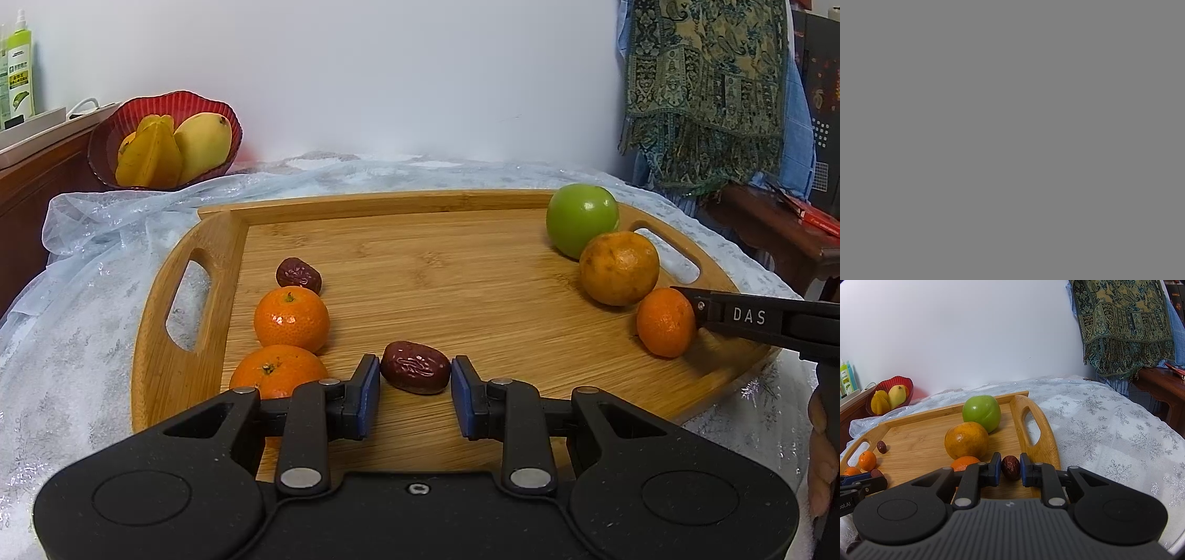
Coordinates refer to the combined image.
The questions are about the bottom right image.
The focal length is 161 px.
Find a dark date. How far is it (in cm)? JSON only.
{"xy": [1011, 467], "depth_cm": 14.0}
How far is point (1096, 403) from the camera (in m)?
0.301
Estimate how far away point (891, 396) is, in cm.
43.1
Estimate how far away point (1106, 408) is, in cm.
27.8
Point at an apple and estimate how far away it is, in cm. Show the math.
Pixel: (981, 413)
Endpoints: (964, 402), (1000, 419)
Apparent size = √((1000 - 964)² + (419 - 402)²) = 40 px
Actual size ≈ 5.8 cm
Distance = focal length × actual size / apparent size = 161 × 5.8 / 40 = 23.3 cm
